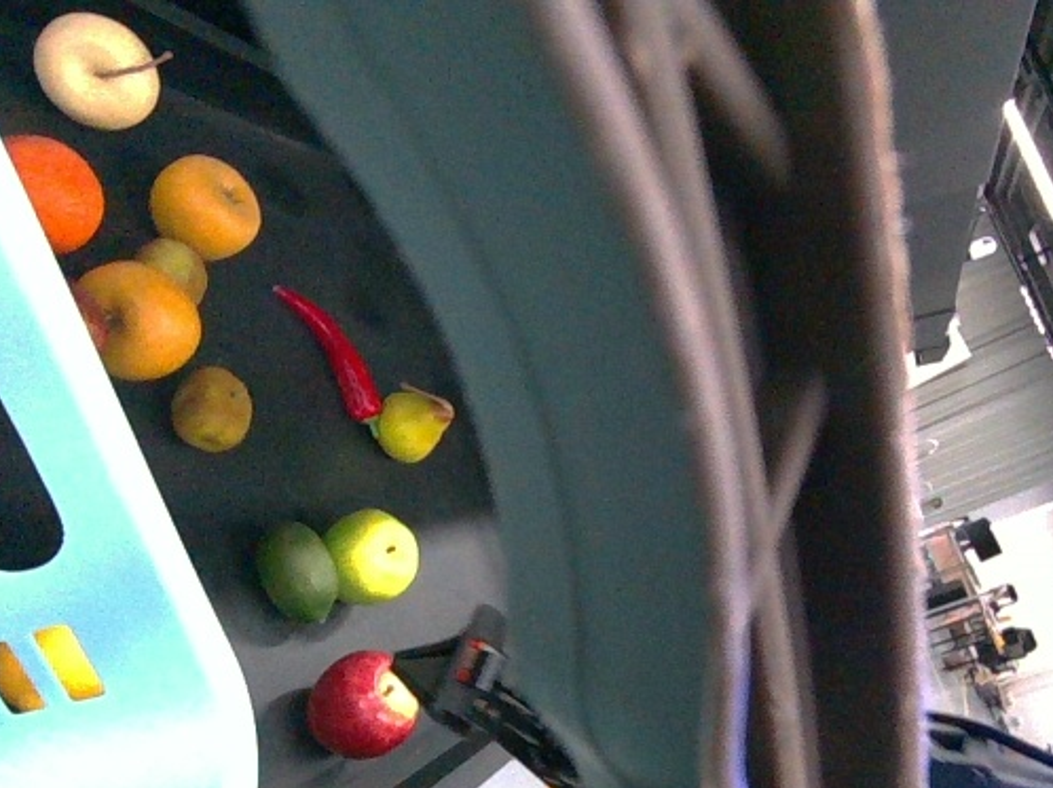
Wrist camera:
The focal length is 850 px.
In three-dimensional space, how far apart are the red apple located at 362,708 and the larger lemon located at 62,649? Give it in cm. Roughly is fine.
38 cm
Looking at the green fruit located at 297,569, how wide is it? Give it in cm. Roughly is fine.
5 cm
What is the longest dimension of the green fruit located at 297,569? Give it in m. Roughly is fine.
0.08 m
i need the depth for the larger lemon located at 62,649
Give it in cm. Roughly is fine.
23 cm
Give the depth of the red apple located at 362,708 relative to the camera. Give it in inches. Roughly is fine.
23 in
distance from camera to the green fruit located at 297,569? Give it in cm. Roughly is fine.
61 cm
